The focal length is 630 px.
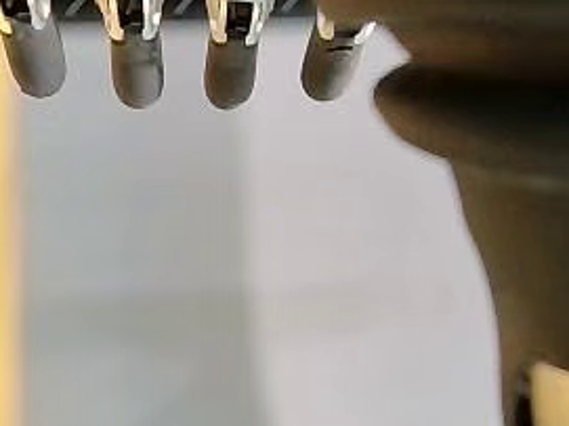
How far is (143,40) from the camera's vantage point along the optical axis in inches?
6.13

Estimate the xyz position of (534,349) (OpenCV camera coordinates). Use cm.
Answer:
(2.7, 1.5, 7.2)

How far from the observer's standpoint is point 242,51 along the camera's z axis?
0.519 feet

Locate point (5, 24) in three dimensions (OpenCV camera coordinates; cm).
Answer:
(-6.5, -4.4, 13.9)

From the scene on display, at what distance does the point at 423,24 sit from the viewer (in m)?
0.065

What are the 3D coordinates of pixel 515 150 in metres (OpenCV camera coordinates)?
(0.021, -0.006, 0.062)

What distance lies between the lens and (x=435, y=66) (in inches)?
2.72

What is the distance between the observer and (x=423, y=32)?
6.6 cm

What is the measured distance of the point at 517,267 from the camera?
0.069 metres

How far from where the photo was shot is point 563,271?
0.065 m

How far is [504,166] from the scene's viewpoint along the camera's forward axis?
0.063m

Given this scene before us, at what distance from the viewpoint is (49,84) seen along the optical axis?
0.158m
